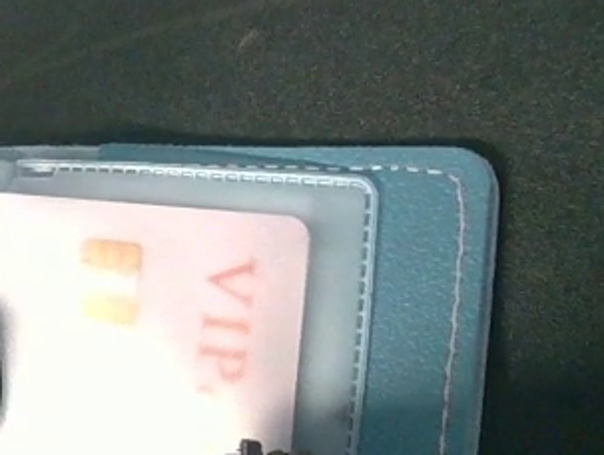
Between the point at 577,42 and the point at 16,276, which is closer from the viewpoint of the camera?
the point at 577,42

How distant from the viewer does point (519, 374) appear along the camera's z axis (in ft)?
0.30

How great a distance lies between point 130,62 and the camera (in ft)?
0.40

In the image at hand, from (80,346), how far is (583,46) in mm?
75

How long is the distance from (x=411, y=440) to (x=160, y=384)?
0.03m

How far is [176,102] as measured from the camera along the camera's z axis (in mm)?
117

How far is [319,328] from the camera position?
0.320 ft

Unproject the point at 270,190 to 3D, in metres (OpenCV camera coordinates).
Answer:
(-0.004, -0.005, 0.103)

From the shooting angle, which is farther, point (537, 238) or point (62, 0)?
point (62, 0)

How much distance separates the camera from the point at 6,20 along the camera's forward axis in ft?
0.45

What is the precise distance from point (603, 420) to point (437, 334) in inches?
0.77

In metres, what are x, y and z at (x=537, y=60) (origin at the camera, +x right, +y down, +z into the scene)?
(0.027, -0.019, 0.092)

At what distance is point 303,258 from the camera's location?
98 millimetres

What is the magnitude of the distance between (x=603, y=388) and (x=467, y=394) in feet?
0.05

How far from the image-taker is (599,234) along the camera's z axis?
8.8 cm

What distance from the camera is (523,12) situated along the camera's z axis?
9.4 centimetres

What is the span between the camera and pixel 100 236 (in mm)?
110

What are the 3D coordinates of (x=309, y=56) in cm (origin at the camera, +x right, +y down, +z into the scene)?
(0.1, -2.3, 10.7)

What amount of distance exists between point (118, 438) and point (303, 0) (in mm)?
65

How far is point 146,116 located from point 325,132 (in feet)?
0.10
